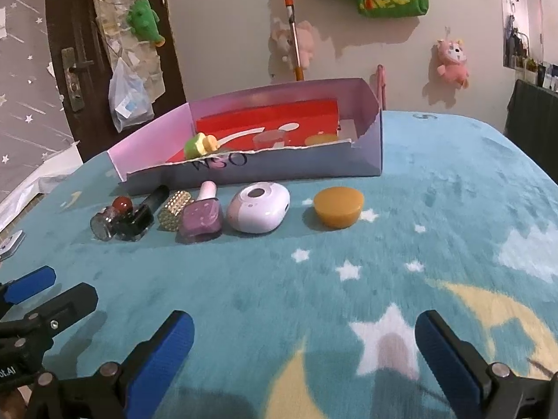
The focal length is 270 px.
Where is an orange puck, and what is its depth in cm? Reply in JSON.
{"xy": [338, 205], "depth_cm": 19.2}
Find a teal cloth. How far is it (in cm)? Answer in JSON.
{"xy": [299, 395], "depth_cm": 10.8}
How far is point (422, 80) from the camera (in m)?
1.07
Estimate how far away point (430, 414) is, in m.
0.09
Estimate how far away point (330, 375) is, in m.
0.11
